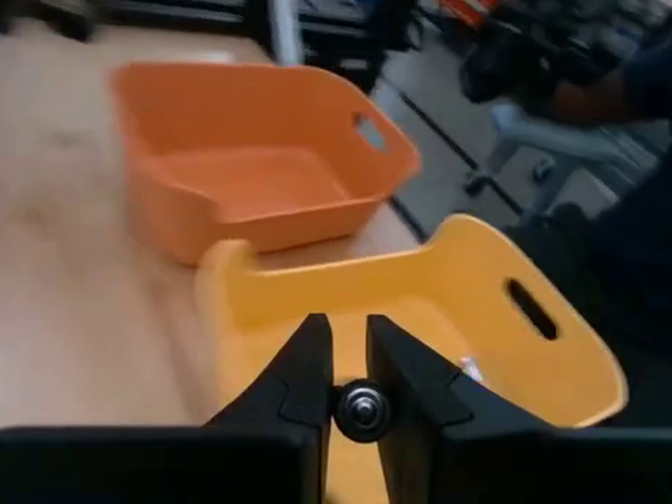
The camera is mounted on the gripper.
camera to the yellow bin at 422,322 distance pls
336 mm.
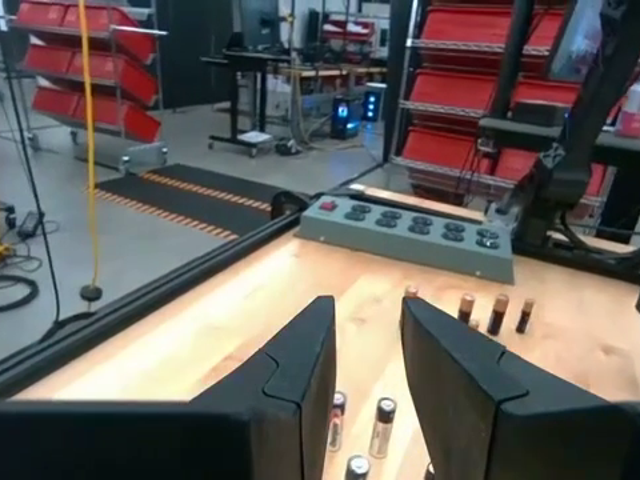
camera to the scattered batteries at 383,426 distance pls
320 mm.
